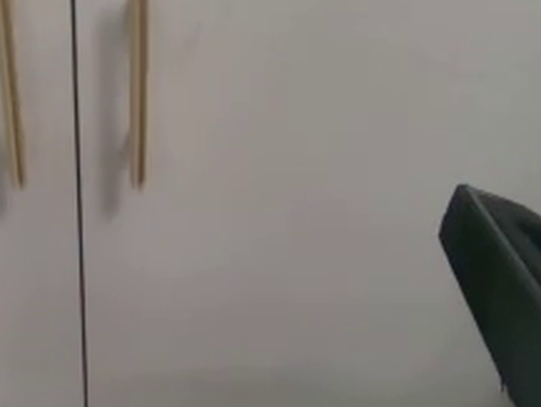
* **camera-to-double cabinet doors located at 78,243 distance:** 587 mm
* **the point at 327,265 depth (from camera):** 641 mm
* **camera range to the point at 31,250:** 582 mm
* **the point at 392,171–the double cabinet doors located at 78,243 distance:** 228 mm
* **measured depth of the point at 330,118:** 562 mm
